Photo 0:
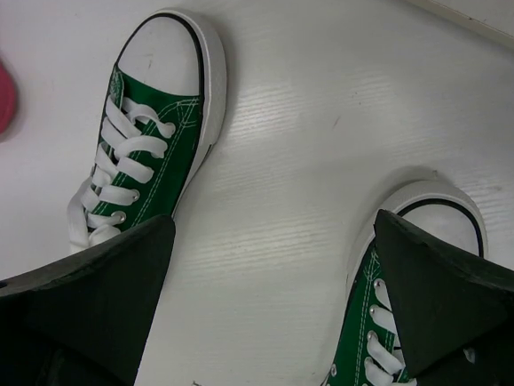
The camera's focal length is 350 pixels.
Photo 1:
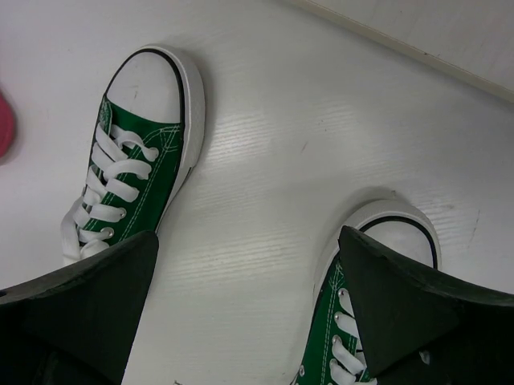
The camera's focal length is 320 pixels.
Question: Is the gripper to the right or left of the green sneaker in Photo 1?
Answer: right

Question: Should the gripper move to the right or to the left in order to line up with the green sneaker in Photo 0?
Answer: left

